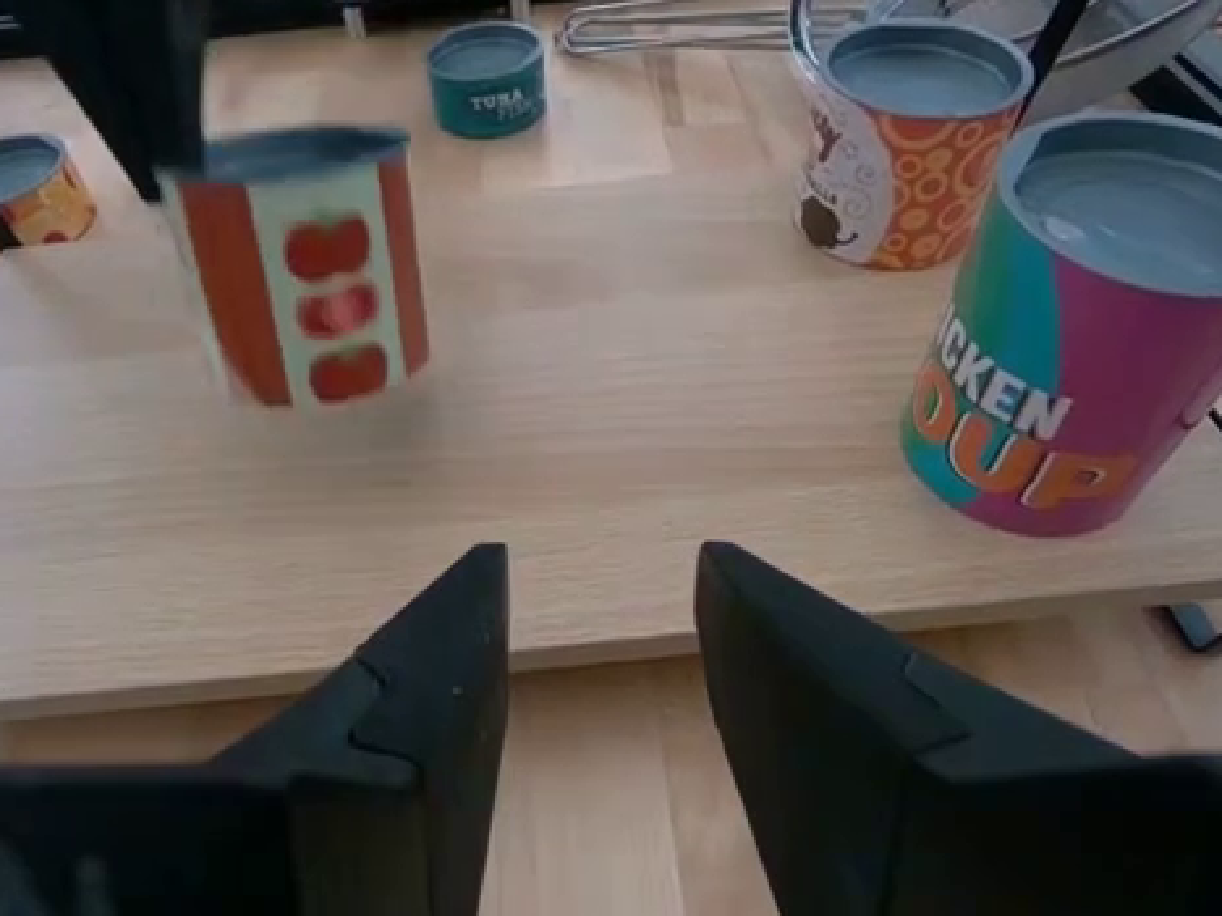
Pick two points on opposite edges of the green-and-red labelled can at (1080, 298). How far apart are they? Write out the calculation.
Real size: about 6.7 cm
Endpoints: (985, 219), (1210, 407)
Size in pixels = sqrt((1210 - 985)^2 + (407 - 219)^2) = 293 px
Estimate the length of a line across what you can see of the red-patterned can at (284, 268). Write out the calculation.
Real size: about 5.5 cm
Endpoints: (195, 278), (417, 254)
Size in pixels = sqrt((417 - 195)^2 + (278 - 254)^2) = 223 px
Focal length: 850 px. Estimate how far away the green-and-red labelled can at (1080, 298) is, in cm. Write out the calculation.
Distance from the camera = focal length * real size / size in pixels = 850 * 6.7 / 293 = 19.4 cm
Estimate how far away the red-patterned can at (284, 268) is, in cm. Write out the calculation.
Distance from the camera = focal length * real size / size in pixels = 850 * 5.5 / 223 = 21.0 cm
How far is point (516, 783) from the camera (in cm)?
23.7
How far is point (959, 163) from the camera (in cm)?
26.6
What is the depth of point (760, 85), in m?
0.467
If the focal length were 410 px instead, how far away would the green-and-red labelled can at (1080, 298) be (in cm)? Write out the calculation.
Distance from the camera = focal length * real size / size in pixels = 410 * 6.7 / 293 = 9.4 cm
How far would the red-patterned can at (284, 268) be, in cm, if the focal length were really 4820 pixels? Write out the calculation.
Distance from the camera = focal length * real size / size in pixels = 4820 * 5.5 / 223 = 118.9 cm
